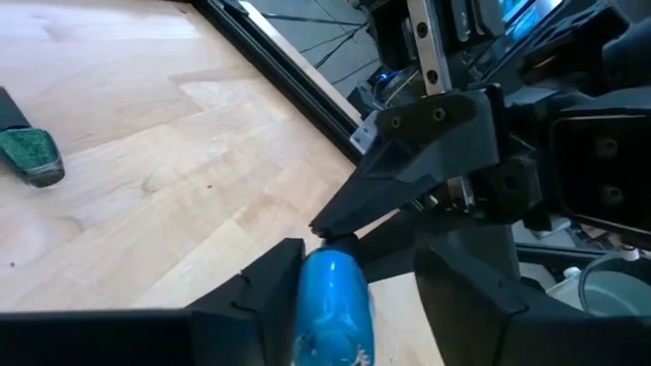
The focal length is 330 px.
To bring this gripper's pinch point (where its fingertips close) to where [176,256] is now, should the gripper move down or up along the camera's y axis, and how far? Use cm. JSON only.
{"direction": "down", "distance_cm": 2.5}

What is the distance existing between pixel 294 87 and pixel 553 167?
0.36 metres

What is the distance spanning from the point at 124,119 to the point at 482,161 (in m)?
0.25

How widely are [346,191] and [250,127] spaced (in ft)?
0.80

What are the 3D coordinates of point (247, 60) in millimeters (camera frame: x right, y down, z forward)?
(-108, -169, 440)

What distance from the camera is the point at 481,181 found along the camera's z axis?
14.4cm

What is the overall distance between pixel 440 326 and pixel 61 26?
0.34m

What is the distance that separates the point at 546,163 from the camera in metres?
0.13

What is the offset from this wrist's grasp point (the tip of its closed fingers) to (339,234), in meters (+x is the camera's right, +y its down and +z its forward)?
(-0.006, -0.002, 0.005)

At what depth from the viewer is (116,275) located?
0.18m

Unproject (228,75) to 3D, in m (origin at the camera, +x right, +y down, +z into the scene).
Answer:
(-0.117, -0.130, 0.385)

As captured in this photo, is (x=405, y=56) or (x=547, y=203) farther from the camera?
(x=405, y=56)

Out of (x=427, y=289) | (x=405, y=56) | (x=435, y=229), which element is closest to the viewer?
(x=427, y=289)

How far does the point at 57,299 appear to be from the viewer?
6.05 inches

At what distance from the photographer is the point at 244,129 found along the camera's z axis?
1.112ft

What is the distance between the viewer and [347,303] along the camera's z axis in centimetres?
7.4

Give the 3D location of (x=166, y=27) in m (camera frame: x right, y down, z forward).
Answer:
(-0.178, -0.175, 0.360)

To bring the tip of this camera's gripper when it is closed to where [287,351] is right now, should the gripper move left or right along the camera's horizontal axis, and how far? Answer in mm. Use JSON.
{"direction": "left", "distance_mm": 20}

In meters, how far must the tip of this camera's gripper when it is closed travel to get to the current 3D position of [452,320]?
0.04

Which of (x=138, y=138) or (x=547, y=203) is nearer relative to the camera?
(x=547, y=203)

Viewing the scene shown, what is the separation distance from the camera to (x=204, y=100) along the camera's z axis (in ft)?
1.07

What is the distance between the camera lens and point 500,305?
0.06 m

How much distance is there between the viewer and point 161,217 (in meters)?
0.22

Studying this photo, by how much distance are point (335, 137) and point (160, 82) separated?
223 millimetres

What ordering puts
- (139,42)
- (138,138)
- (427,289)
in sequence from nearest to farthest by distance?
(427,289) < (138,138) < (139,42)

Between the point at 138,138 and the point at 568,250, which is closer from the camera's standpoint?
the point at 138,138

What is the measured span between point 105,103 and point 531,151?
0.904 feet
